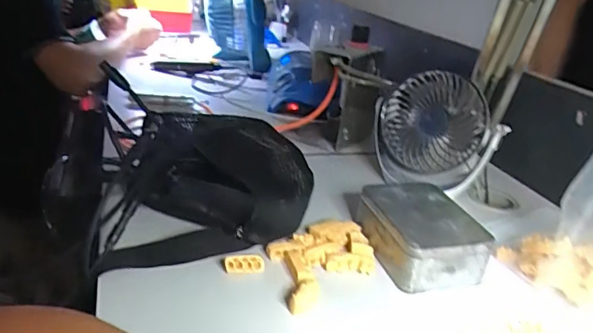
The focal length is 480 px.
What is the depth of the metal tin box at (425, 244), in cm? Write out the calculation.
Edge pixels: (368, 237), (494, 237)
Actual size ≈ 13.0 cm
Size in pixels = 494 − 368 = 126 px
Depth = focal length × actual size ÷ size in pixels = 480 × 13.0 ÷ 126 = 49.5 cm
